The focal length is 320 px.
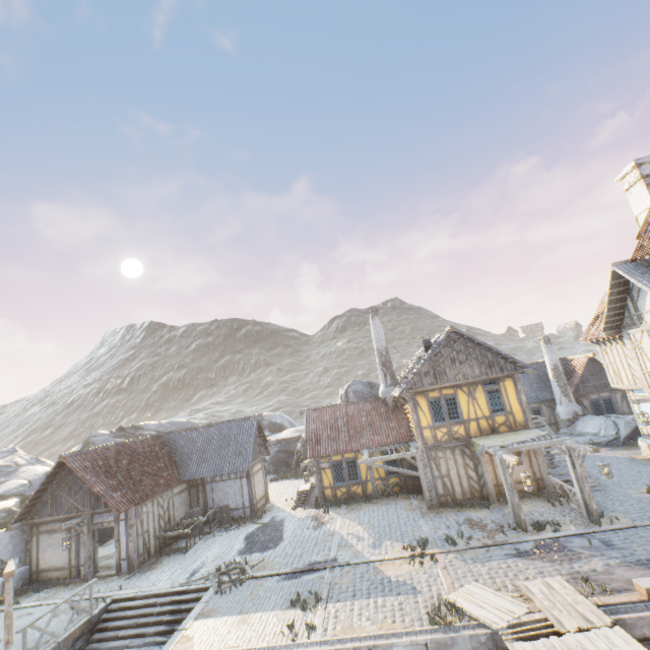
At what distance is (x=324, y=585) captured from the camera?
1166cm

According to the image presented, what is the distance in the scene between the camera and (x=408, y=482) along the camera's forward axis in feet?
63.8

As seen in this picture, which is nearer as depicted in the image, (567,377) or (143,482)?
(143,482)

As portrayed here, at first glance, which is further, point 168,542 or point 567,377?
point 567,377

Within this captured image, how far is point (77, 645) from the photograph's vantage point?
11.8 m

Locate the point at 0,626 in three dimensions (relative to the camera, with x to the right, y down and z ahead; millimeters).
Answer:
(-12933, 12002, 12953)

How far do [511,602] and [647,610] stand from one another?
3.06 meters

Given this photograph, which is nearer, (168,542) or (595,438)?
(168,542)

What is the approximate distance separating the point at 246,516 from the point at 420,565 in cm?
1250

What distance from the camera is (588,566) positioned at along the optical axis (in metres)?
10.1

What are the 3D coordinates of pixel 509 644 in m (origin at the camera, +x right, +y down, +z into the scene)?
(4.35, 7.54, 7.67)

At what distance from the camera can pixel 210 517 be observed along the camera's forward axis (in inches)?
814

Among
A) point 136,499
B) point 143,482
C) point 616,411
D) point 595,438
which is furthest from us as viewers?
point 616,411

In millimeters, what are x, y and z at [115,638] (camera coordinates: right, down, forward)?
(-7890, 11787, 12227)

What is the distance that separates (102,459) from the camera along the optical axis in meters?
17.6

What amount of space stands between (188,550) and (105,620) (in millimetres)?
4320

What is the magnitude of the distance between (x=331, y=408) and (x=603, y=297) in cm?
1933

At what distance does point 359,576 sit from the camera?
11859 millimetres

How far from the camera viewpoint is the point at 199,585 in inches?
521

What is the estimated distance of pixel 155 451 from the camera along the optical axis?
21484 mm

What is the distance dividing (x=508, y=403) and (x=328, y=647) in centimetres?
1349

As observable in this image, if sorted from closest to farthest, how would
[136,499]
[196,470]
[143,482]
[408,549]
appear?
[408,549]
[136,499]
[143,482]
[196,470]

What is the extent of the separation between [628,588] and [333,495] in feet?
46.4
